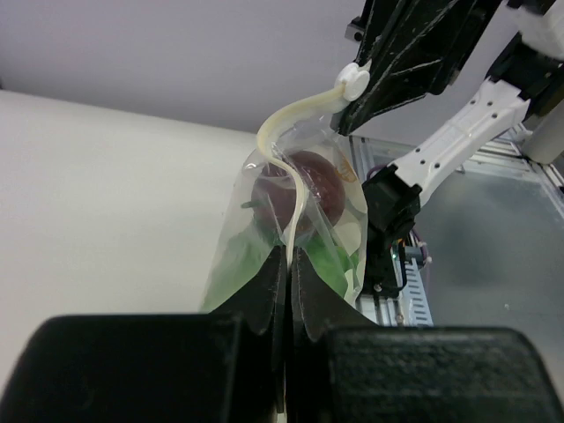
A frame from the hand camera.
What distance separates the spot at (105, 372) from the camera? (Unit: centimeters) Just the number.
3.1

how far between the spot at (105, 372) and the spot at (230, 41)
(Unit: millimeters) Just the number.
703

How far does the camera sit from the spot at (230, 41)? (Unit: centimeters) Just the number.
64.3

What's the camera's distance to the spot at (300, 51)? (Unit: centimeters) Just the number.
65.5

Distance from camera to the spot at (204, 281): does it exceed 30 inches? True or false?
false

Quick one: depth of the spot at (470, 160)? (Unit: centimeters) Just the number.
83.1

